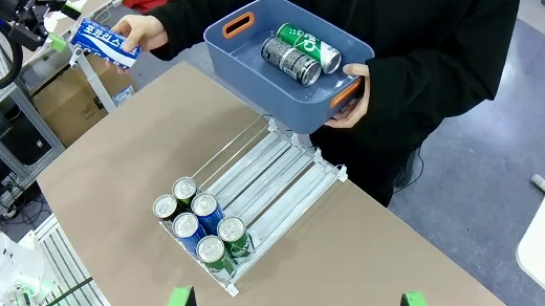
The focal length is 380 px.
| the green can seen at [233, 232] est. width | 4.8 cm |
